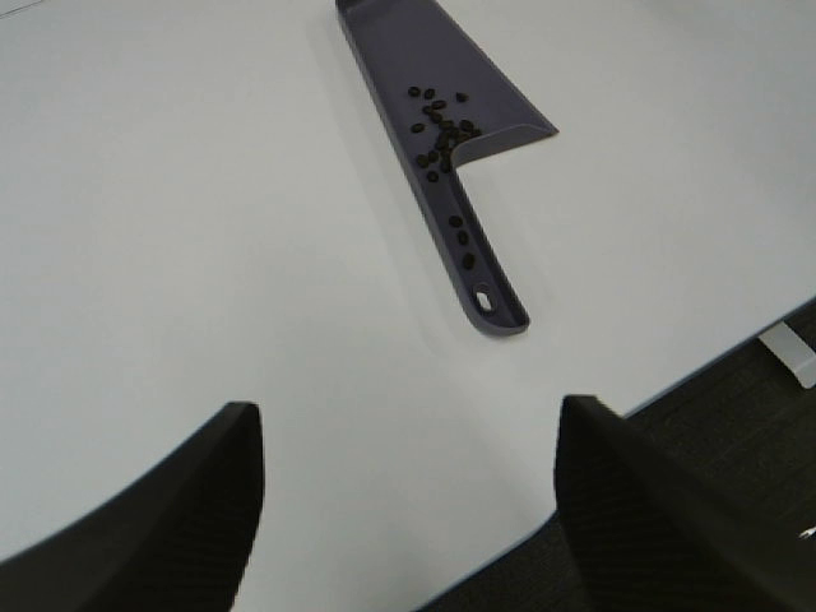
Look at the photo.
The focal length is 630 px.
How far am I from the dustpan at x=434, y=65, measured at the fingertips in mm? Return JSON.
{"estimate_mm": 420}

